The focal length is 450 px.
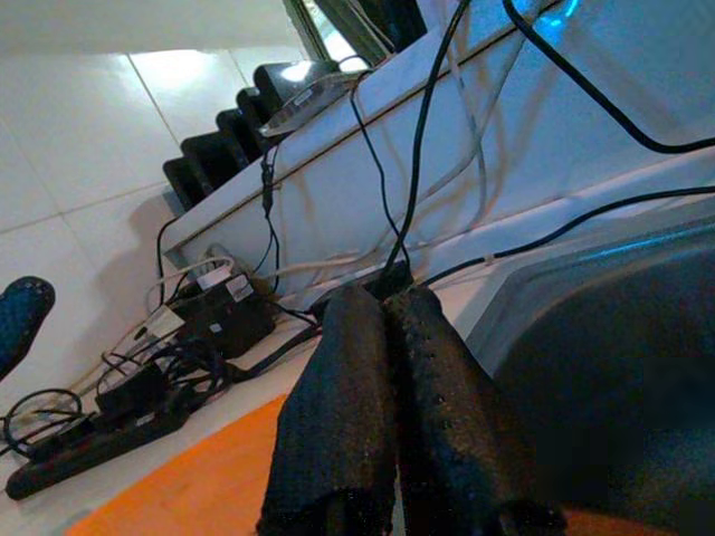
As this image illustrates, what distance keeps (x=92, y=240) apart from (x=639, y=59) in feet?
2.671

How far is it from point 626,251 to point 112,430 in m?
0.580

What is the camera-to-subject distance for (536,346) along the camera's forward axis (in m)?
0.322

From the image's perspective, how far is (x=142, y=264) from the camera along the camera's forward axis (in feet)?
2.671

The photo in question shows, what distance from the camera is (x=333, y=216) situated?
0.593 m

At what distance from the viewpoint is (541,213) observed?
44.6cm

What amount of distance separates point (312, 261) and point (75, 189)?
46.6 cm

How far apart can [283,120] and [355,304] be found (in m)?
0.468

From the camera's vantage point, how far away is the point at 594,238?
0.398 metres

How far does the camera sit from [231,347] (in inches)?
25.91

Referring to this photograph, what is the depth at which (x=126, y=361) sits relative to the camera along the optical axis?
68.4 cm

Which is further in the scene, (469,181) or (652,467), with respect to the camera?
(469,181)

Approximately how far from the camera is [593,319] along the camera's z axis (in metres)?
0.334

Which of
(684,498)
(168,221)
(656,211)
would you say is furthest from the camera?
(168,221)

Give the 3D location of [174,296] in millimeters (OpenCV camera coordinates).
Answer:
(-301, 57, 735)

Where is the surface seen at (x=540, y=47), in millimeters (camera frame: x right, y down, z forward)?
(129, -151, 312)

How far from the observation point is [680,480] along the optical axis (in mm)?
321

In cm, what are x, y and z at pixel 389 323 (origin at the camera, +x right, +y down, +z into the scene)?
(0.6, 1.2, 8.7)

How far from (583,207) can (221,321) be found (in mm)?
500

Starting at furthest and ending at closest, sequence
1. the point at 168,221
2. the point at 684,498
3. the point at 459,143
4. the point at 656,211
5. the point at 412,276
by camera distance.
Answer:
the point at 168,221
the point at 412,276
the point at 459,143
the point at 656,211
the point at 684,498

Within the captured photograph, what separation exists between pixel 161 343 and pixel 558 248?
1.879 ft

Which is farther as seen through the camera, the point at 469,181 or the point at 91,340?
the point at 91,340

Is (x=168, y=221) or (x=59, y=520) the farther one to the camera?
(x=168, y=221)
